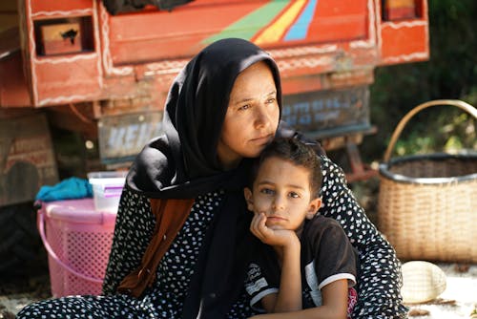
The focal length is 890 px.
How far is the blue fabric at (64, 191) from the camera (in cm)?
431.2
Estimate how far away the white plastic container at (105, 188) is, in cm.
404.7
